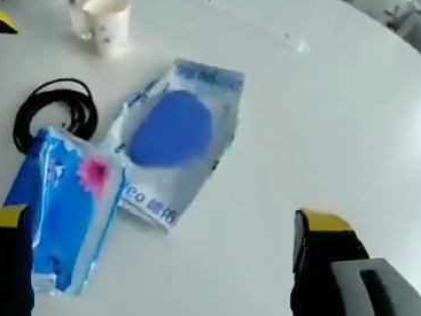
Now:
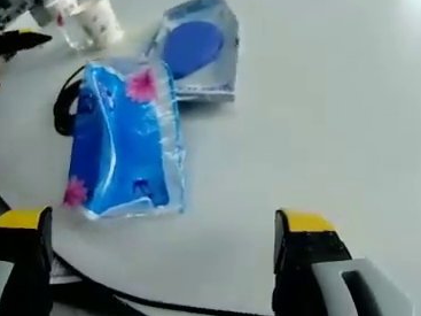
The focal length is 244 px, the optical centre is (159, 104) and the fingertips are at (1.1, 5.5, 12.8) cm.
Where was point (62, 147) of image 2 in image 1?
[10, 167]
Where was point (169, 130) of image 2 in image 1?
[96, 231]
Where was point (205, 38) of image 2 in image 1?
[193, 131]
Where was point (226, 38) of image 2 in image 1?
[211, 149]
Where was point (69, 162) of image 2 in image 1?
[8, 192]
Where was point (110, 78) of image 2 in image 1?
[67, 153]
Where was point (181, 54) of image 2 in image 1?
[160, 134]
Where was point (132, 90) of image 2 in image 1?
[84, 171]
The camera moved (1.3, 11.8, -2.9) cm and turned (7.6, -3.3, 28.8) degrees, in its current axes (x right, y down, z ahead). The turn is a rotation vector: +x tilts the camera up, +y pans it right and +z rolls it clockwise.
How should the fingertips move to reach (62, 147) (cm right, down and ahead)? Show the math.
Same point in image 1: (10, 167)
Lens distortion: too large to triangulate
Depth ≈ 26.7 cm
Right of the camera ≈ -11.4 cm
Down from the camera ≈ 5.1 cm
From the fingertips = (right, down, depth) − fingertips = (-11.4, 5.1, 26.7) − (1.1, 5.5, 12.8) = (-12.5, -0.4, 13.9) cm
Between the fingers? no
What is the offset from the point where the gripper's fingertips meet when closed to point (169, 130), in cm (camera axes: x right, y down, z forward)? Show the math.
Same point in image 1: (96, 231)
Lens distortion: too large to triangulate
Depth ≈ 18.9 cm
Right of the camera = (x − centre x) × depth / focal length = (169 − 159) × 18.9 / 244 = 0.8 cm
Down from the camera = (y − centre y) × depth / focal length = (130 − 104) × 18.9 / 244 = 2.0 cm
From the fingertips = (right, down, depth) − fingertips = (0.8, 2.0, 18.9) − (1.1, 5.5, 12.8) = (-0.3, -3.5, 6.1) cm
Between the fingers? no
